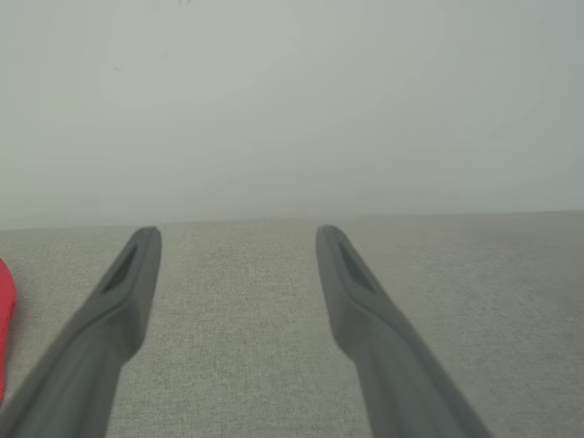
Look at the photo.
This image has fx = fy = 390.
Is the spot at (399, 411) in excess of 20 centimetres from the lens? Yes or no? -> no
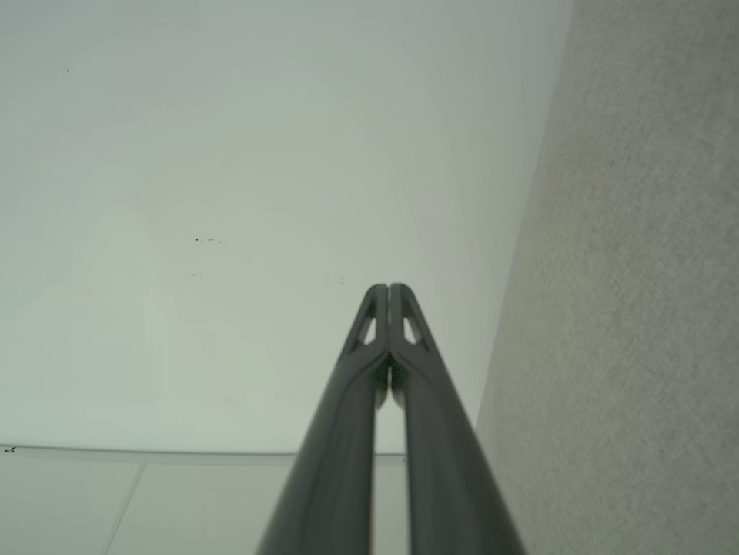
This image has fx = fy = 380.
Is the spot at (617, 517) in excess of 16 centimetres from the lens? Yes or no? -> yes
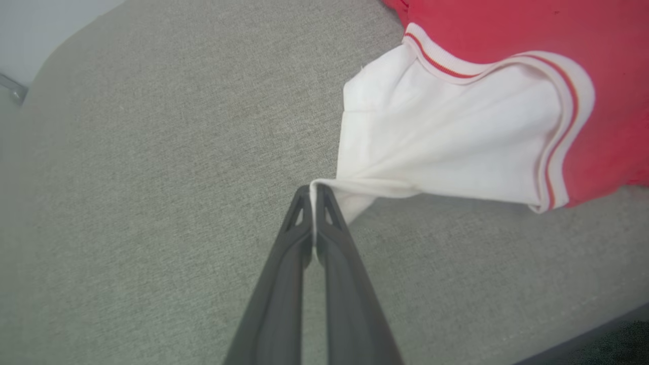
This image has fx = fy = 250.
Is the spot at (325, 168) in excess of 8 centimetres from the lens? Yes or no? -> yes
